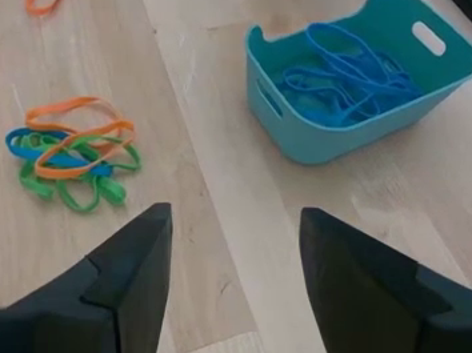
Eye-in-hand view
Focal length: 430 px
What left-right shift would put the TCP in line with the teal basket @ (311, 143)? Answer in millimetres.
right: 61 millimetres
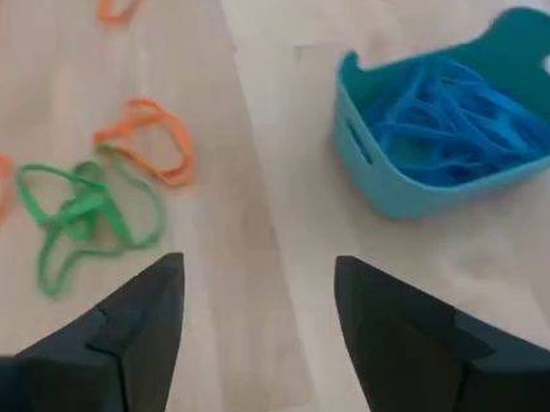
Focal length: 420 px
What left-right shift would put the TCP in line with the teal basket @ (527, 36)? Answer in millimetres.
right: 187 millimetres
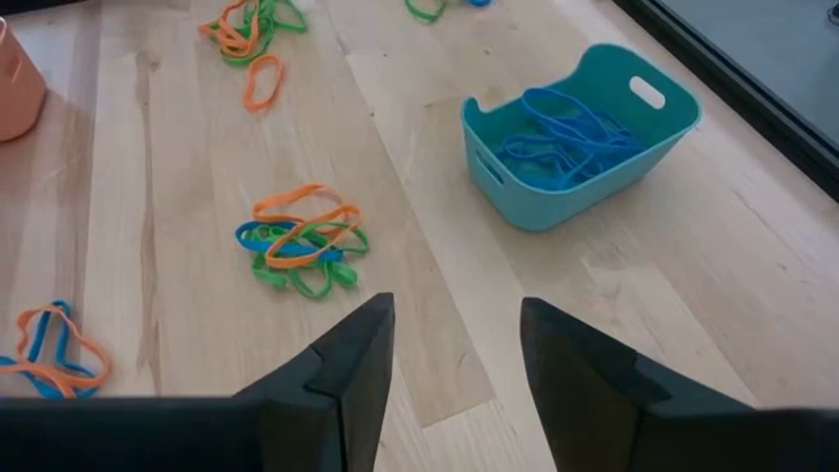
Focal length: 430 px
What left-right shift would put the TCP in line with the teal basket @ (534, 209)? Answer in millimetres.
right: 61 millimetres
